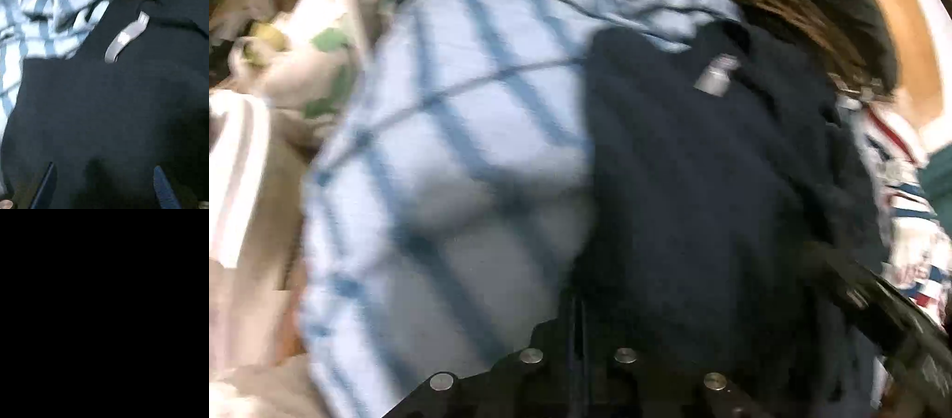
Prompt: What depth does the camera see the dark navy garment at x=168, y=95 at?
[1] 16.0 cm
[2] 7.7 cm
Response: 1

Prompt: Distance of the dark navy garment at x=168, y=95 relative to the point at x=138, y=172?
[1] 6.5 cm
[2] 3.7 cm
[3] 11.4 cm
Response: 1

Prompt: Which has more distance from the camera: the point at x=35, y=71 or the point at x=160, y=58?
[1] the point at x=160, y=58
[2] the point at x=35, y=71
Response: 2

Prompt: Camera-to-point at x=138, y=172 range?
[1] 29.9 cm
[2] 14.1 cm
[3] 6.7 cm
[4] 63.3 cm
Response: 2

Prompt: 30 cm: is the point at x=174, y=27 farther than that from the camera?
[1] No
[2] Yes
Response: 1

